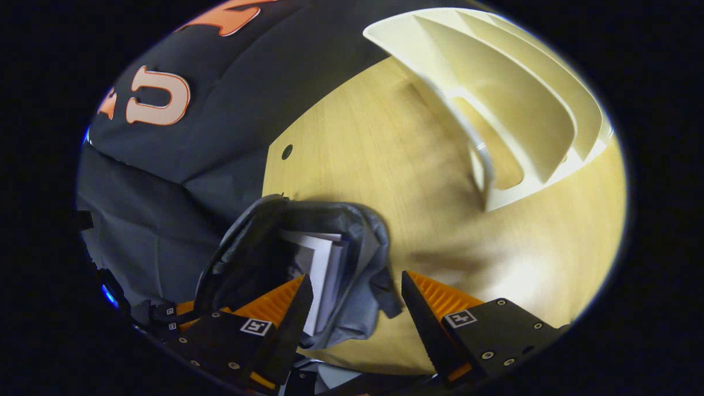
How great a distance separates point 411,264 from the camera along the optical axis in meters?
0.220

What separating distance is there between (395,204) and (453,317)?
0.207m

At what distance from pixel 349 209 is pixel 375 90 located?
0.324 m

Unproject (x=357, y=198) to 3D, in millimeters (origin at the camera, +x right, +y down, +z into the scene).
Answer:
(9, 1, 312)

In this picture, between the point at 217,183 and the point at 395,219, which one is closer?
the point at 395,219

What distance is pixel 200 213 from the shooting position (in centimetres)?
66.7

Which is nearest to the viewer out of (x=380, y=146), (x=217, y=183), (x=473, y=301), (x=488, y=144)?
(x=473, y=301)

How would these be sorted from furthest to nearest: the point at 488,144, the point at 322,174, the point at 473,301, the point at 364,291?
1. the point at 322,174
2. the point at 364,291
3. the point at 488,144
4. the point at 473,301

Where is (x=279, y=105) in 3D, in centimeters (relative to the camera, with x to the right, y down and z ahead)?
(-22.5, -33.1, 48.9)

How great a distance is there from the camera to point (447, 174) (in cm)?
22.1

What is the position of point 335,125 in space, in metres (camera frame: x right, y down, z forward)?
(-0.039, -0.196, 0.417)

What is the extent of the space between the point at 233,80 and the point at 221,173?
53.9 cm

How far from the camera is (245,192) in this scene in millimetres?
767

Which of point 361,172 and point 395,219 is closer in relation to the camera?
point 395,219

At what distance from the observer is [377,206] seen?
0.280 m

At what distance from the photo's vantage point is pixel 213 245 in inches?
28.06

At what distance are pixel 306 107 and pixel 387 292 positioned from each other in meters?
0.606

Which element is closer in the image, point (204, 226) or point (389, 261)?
point (389, 261)

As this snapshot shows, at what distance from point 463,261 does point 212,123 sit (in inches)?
29.26

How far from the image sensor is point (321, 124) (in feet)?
1.511

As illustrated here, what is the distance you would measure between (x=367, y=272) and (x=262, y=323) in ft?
0.593

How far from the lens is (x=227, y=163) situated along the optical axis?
26.29 inches

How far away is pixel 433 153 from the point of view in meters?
0.242
